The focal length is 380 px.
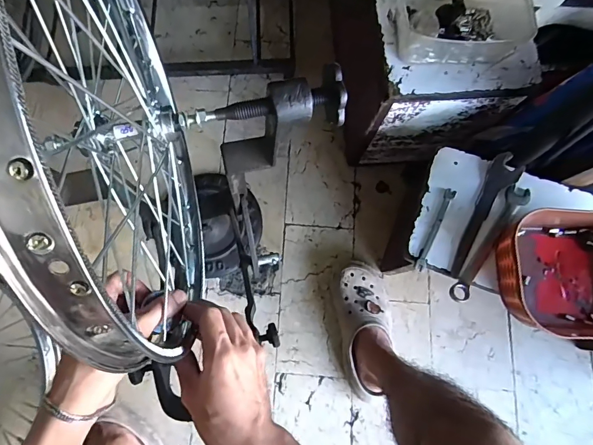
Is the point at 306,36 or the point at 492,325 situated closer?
the point at 492,325

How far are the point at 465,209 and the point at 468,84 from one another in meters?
0.185

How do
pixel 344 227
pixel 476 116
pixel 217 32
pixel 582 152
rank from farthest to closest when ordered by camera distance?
pixel 217 32
pixel 344 227
pixel 476 116
pixel 582 152

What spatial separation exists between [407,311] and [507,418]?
255mm

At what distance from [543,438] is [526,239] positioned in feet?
1.391

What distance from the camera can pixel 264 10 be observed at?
2.987ft

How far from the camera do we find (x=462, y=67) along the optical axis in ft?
1.902

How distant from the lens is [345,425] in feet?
2.469

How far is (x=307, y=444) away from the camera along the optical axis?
2.431 ft

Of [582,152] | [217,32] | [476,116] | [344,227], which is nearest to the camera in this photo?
[582,152]

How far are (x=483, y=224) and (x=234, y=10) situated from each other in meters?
0.763

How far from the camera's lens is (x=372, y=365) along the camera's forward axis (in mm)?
671

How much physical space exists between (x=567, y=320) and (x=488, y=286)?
0.111 metres

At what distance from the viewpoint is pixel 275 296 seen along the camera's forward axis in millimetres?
792

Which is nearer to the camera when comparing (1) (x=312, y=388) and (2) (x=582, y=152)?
(2) (x=582, y=152)

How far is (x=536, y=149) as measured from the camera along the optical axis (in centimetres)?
57.9

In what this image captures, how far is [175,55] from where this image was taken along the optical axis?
88.8cm

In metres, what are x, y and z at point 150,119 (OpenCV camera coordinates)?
(-0.131, -0.092, 0.329)

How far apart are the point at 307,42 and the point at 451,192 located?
587mm

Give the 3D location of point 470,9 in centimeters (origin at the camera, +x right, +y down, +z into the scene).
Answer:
(26.5, -32.8, 59.2)

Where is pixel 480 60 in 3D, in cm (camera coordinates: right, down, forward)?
(27.0, -24.1, 57.7)

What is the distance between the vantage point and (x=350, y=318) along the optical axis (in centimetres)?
72.7

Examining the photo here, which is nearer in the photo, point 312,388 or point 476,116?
point 476,116
